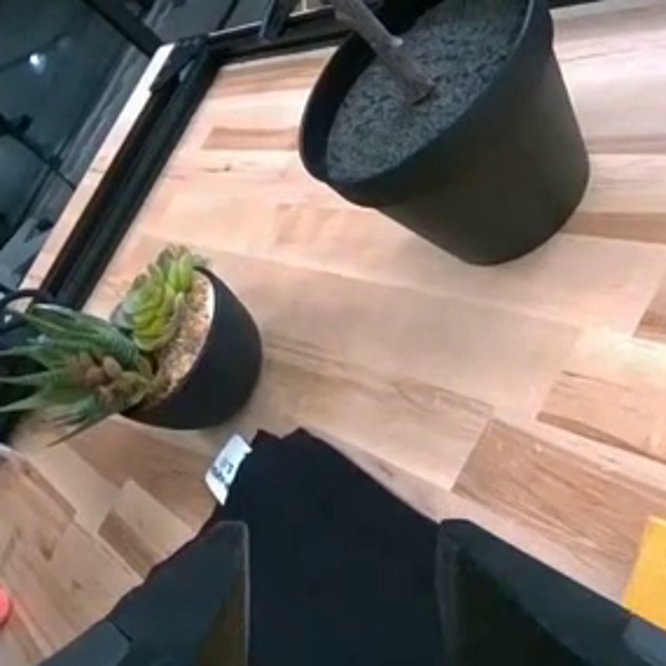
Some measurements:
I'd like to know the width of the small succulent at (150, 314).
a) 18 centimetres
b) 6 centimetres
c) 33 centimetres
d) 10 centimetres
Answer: b) 6 centimetres
